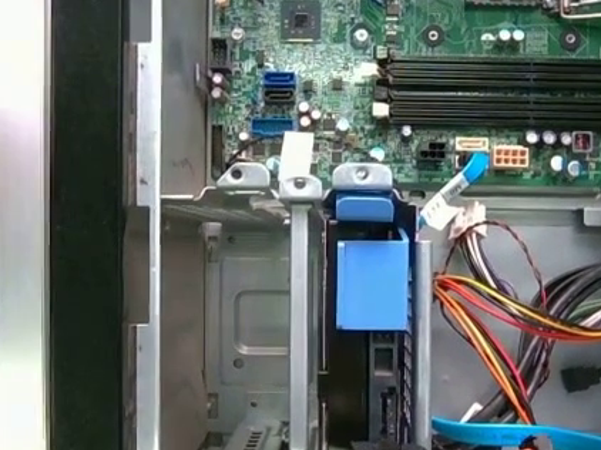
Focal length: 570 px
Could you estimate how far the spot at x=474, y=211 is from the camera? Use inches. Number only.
11.8

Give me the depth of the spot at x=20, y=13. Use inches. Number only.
13.3

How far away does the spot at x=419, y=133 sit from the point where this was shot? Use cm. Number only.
30.2

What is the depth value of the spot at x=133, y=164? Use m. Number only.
0.158

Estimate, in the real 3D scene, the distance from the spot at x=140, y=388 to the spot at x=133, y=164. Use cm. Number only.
6.1

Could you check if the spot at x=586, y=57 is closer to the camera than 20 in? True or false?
true

